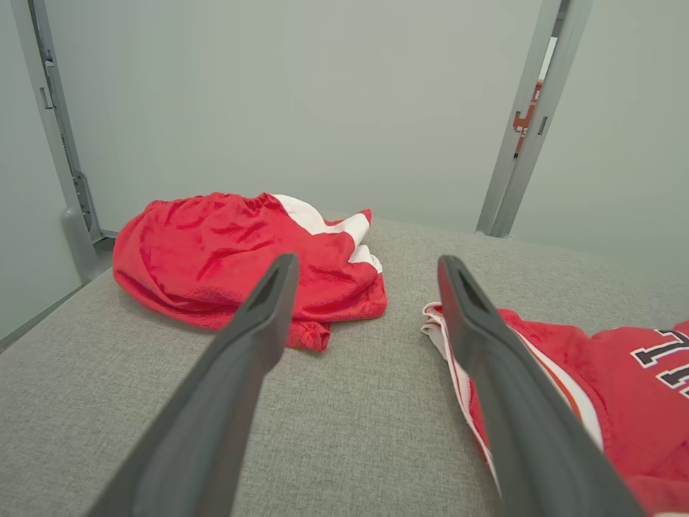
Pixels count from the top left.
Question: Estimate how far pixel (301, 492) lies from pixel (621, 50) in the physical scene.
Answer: 79.9 centimetres

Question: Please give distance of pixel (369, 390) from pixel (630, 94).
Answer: 73.0 centimetres

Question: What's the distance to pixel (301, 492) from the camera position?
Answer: 18.8 centimetres

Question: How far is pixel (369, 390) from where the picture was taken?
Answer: 23.8 centimetres

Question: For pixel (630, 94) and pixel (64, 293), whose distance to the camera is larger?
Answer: pixel (64, 293)

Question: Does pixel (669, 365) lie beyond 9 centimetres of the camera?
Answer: yes

